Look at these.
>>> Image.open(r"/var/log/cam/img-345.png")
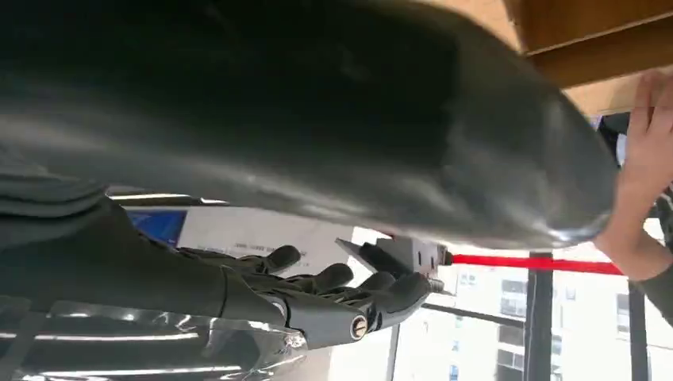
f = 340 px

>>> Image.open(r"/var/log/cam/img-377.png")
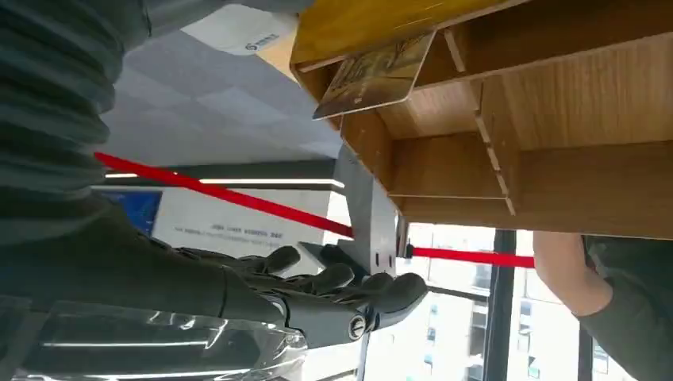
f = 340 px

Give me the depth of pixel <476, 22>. 0.18 metres
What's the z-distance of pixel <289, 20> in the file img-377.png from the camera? 0.24 metres
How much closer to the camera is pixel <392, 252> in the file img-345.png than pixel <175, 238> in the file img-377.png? 3.12 metres
